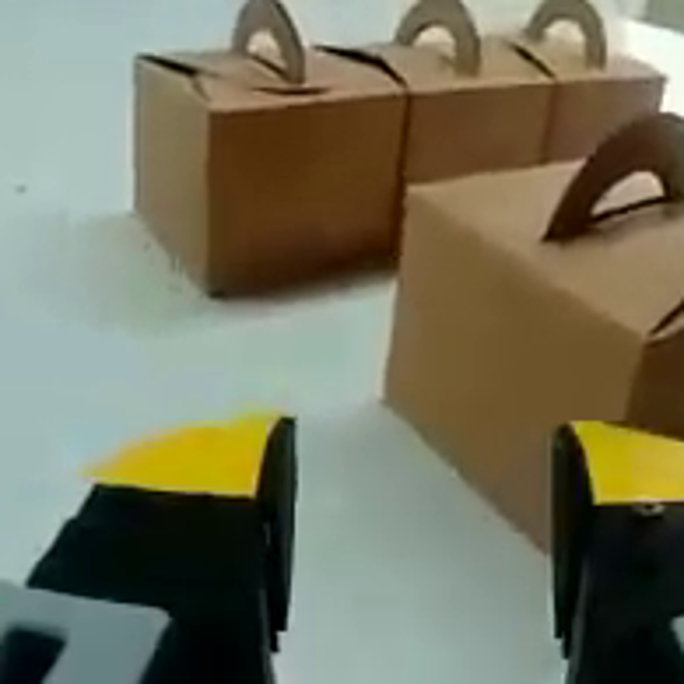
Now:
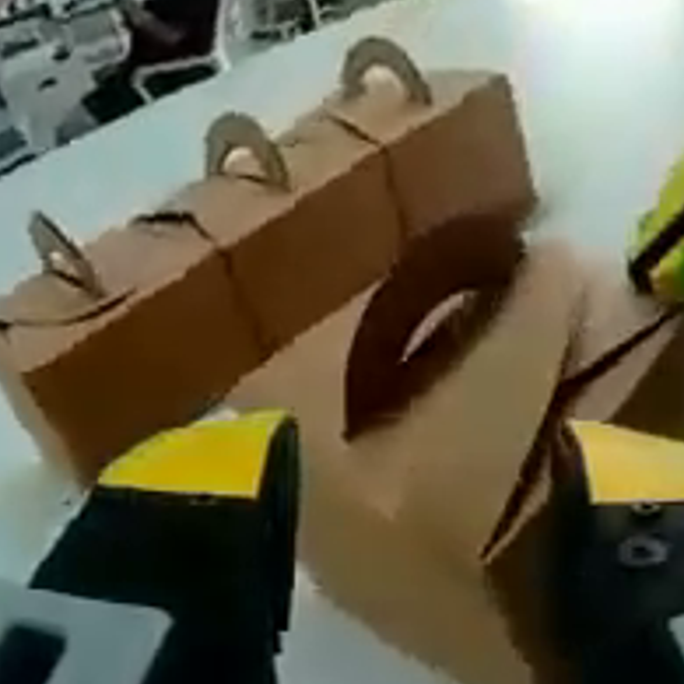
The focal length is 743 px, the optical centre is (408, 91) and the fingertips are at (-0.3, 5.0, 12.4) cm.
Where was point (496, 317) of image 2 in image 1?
[665, 221]
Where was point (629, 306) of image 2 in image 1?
out of view
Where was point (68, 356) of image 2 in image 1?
[257, 113]
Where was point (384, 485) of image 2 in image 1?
[570, 277]
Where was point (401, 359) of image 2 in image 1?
[593, 211]
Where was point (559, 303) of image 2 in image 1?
out of view
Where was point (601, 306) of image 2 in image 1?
out of view
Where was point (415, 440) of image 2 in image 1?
[594, 264]
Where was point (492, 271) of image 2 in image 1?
[676, 185]
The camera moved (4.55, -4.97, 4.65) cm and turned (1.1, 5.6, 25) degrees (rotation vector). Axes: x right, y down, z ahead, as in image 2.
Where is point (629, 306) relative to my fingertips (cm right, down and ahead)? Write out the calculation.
Match in image 1: out of view, so can't triangulate
Depth ≈ 16.6 cm
Right of the camera ≈ 5.3 cm
Down from the camera ≈ 5.1 cm
Offset = (right, down, depth) - fingertips = (5.3, 5.1, 16.6) - (-0.3, 5.0, 12.4) = (5.6, 0.1, 4.2) cm
Would closing now pinch that exact spot? no
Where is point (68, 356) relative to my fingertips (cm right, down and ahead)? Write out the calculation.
Match in image 1: (257, 113)
Lens distortion: too large to triangulate
Depth ≈ 23.2 cm
Right of the camera ≈ -12.1 cm
Down from the camera ≈ 9.4 cm
Offset = (right, down, depth) - fingertips = (-12.1, 9.4, 23.2) - (-0.3, 5.0, 12.4) = (-11.8, 4.4, 10.8) cm
Would closing now pinch that exact spot? no
